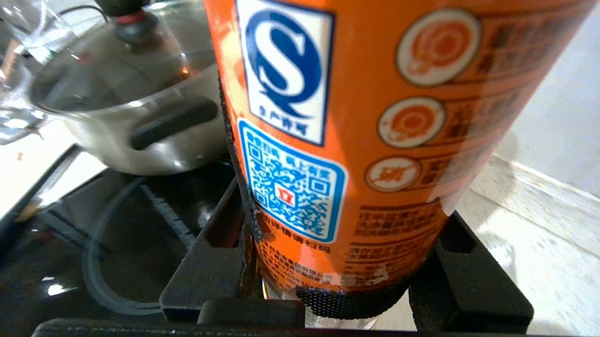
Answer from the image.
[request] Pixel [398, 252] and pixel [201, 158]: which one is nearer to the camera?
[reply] Pixel [398, 252]
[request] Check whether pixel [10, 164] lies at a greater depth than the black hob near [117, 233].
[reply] Yep
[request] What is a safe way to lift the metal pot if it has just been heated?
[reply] By its handles, using oven mitts
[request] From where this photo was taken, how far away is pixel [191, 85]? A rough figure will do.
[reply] Approx. 278 mm
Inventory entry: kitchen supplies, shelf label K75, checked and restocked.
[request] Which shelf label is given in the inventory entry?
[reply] The shelf label is K75.
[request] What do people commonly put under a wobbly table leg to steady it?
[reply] A folded piece of paper or cardboard
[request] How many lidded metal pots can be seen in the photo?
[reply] One pot
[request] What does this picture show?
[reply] A black gripper holds an orange printed container above a kitchen counter, with a lidded metal pot and a black stovetop behind it.
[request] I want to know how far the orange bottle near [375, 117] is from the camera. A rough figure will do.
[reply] Approx. 41 mm
